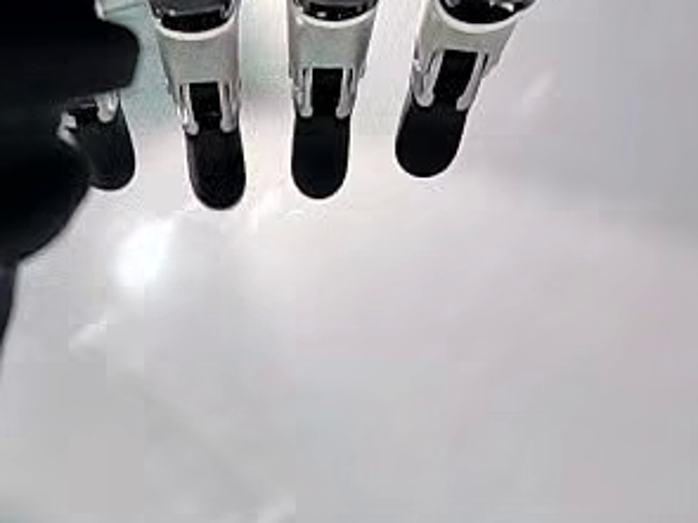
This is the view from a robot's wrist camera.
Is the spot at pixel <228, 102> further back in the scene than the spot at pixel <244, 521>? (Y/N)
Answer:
N.
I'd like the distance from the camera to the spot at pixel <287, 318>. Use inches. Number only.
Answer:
40.6
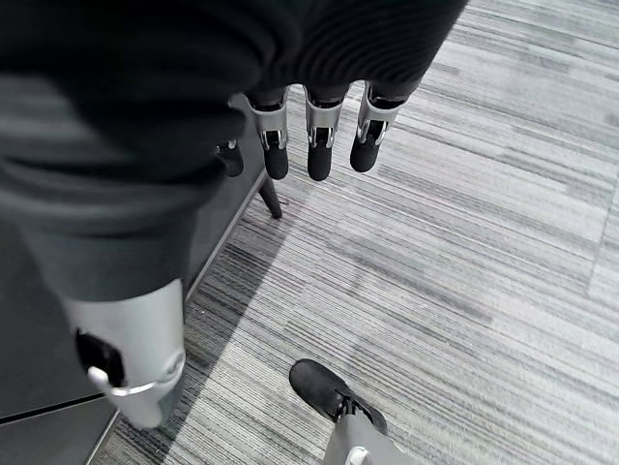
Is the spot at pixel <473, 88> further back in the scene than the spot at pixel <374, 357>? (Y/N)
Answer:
Y.
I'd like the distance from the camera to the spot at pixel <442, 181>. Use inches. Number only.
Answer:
25.2
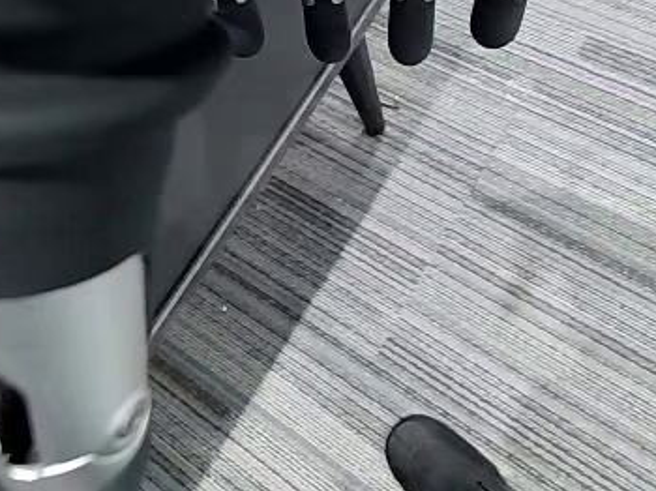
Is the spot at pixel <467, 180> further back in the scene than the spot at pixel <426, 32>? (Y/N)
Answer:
Y.
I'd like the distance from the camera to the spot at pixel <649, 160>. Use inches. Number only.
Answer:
22.6
